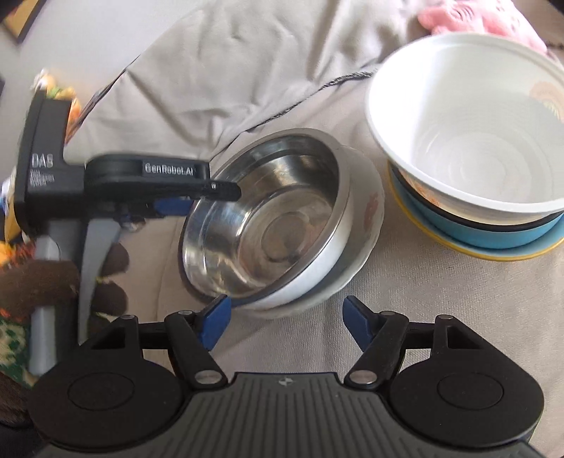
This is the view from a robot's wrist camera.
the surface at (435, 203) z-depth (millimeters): 119
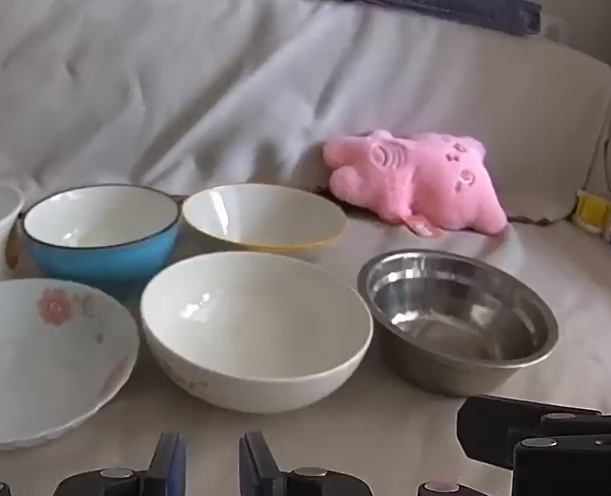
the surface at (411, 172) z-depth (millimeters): 741
